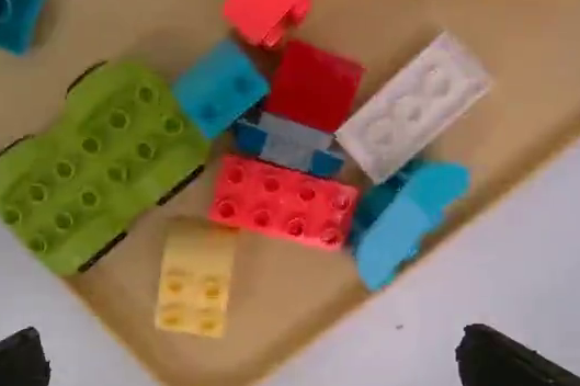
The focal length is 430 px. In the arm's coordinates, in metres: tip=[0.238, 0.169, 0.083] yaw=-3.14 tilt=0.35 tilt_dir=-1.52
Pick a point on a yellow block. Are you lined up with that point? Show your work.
Yellow block: pixel (195, 284)
Where the gripper would land: (257, 241)
Gap right in the image ≈ -0.029 m
Gap up in the image ≈ -0.017 m
Image right, in the arm's axes = (cos(yaw), sin(yaw)) = (cos(-3.14), sin(-3.14)) = (-1.000, -0.002)
Image up, in the arm's axes = (-sin(yaw), cos(yaw)) = (0.002, -1.000)
Move = gap right · image right + gap up · image up = -0.029 · (-1.000, -0.002) + (-0.017) · (0.002, -1.000) = (0.029, 0.017) m
Goal = tip + move = (0.238, 0.169) + (0.029, 0.017) = (0.267, 0.186) m
Distance to move = √(0.029² + 0.017²) = 0.034 m
Lined up (within 0.02 m)? 0.034 ≥ 0.02, so no
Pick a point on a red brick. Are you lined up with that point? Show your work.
Red brick: pixel (283, 204)
Where the gripper would land: (257, 241)
Gap right in the image ≈ 0.011 m
Gap up in the image ≈ 0.019 m
Image right, in the arm's axes = (cos(yaw), sin(yaw)) = (cos(-3.14), sin(-3.14)) = (-1.000, -0.002)
Image up, in the arm's axes = (-sin(yaw), cos(yaw)) = (0.002, -1.000)
Move = gap right · image right + gap up · image up = 0.011 · (-1.000, -0.002) + 0.019 · (0.002, -1.000) = (-0.011, -0.019) m
Goal = tip + move = (0.238, 0.169) + (-0.011, -0.019) = (0.227, 0.150) m
Distance to move = √((-0.011)² + (-0.019)²) = 0.022 m
Lined up (within 0.02 m)? 0.022 ≥ 0.02, so no
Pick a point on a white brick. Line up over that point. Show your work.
White brick: pixel (414, 109)
Where the gripper would land: (257, 241)
Gap right in the image ≈ 0.068 m
Gap up in the image ≈ 0.061 m
Image right, in the arm's axes = (cos(yaw), sin(yaw)) = (cos(-3.14), sin(-3.14)) = (-1.000, -0.002)
Image up, in the arm's axes = (-sin(yaw), cos(yaw)) = (0.002, -1.000)
Move = gap right · image right + gap up · image up = 0.068 · (-1.000, -0.002) + 0.061 · (0.002, -1.000) = (-0.068, -0.061) m
Goal = tip + move = (0.238, 0.169) + (-0.068, -0.061) = (0.170, 0.108) m
Distance to move = √((-0.068)² + (-0.061)²) = 0.091 m
Lined up to begin with (within 0.02 m)? 0.091 ≥ 0.02, so no
